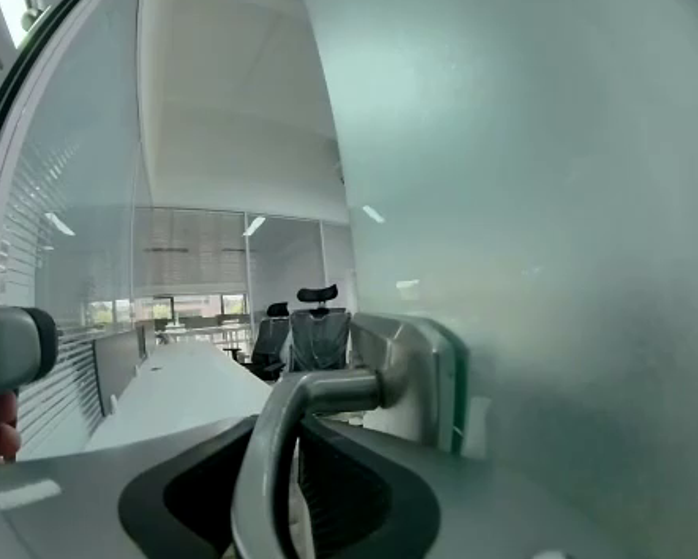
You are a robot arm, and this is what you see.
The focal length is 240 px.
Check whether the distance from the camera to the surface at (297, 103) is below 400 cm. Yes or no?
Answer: Yes.
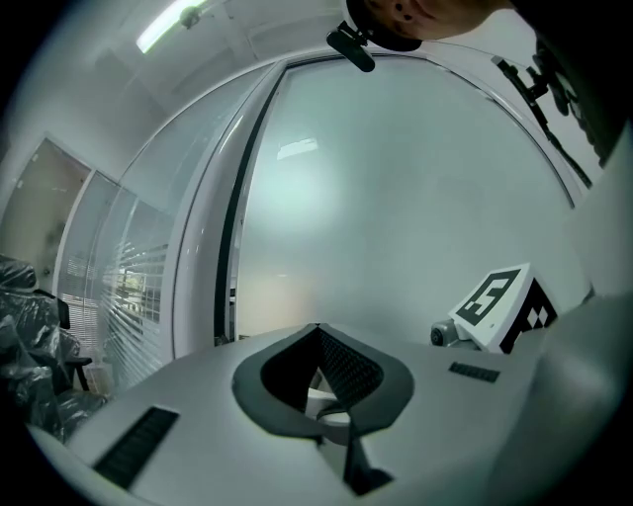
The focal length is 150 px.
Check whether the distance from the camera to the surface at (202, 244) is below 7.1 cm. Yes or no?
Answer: No.
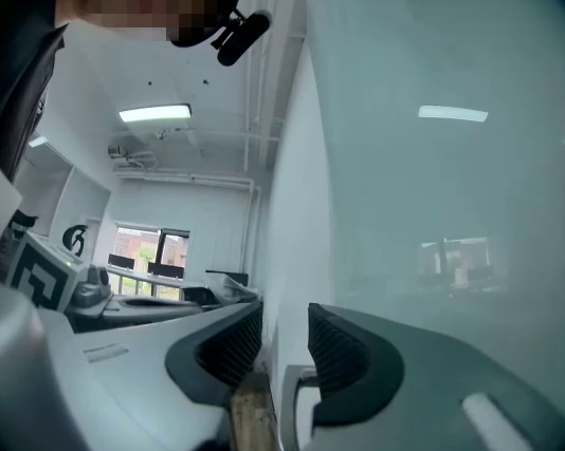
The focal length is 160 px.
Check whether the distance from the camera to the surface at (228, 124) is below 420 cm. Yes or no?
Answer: Yes.
